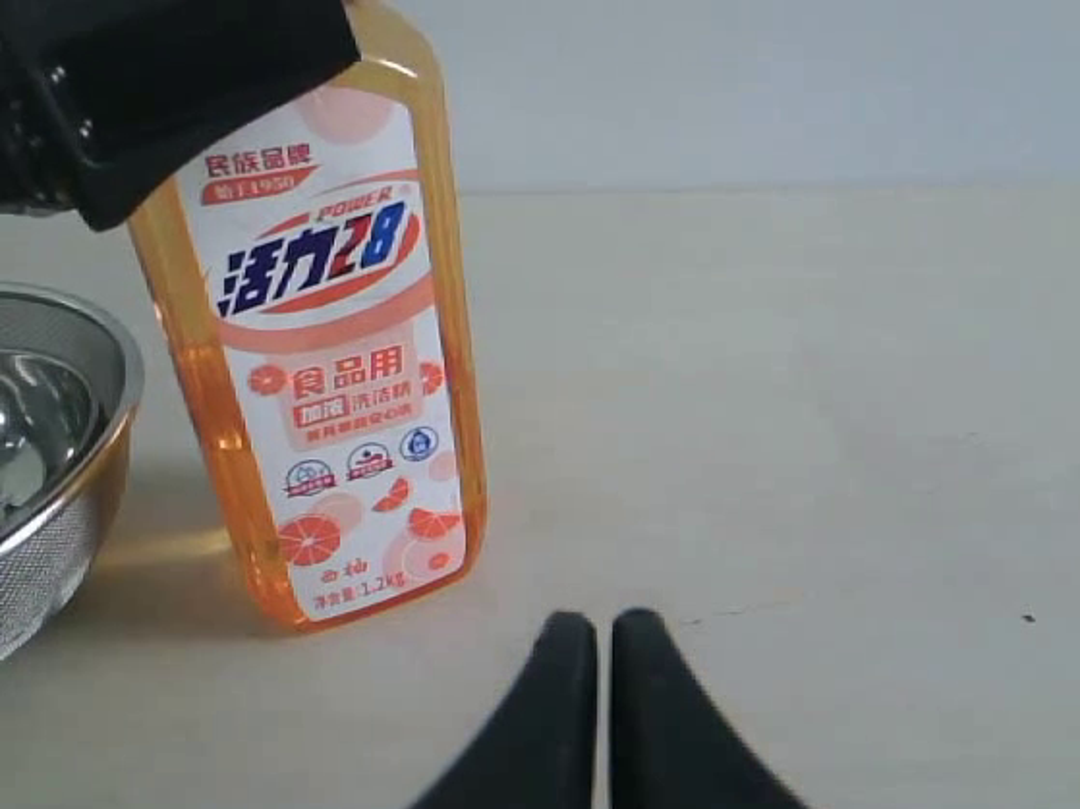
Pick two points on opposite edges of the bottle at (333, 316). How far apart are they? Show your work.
True size ≈ 8.6 cm
Edge pixels: (177, 368), (463, 274)
Apparent size = √((463 - 177)² + (368 - 274)²) = 301 px
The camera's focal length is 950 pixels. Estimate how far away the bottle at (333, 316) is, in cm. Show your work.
Depth = focal length · true size / apparent size = 950 · 8.6 / 301 = 27.1 cm
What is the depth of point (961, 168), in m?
0.662
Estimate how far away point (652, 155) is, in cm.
64.7
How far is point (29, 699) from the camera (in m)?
0.308
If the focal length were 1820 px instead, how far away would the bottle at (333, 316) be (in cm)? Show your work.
Depth = focal length · true size / apparent size = 1820 · 8.6 / 301 = 52.0 cm
